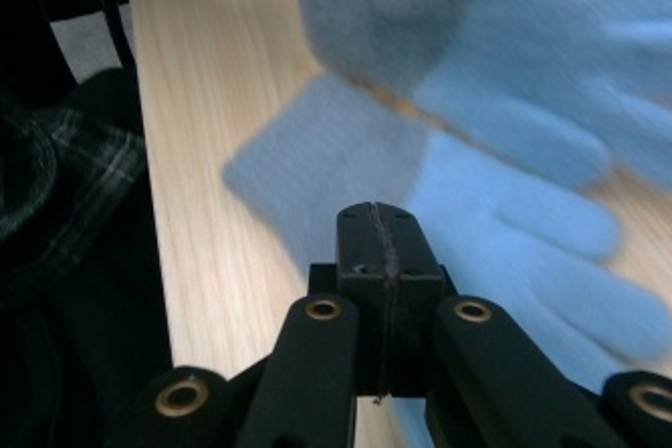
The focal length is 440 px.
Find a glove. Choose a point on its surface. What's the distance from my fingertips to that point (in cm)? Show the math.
Where the fingertips would meet: pixel (362, 239), depth: about 11.2 cm
Glove: pixel (519, 237), depth: about 11.4 cm
Forward = object depth - fingertip depth = 11.4 - 11.2 = 0.2 cm
Right of the fingertips: about 4.1 cm
Down from the fingertips: about 0.0 cm
Straight-line distance = sqrt(forward^2 + right^2 + down^2) = sqrt(0.2^2 + 4.1^2 + 0.0^2) = 4.1 cm
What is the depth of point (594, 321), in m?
0.096
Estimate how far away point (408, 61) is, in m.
0.160
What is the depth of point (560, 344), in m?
0.095
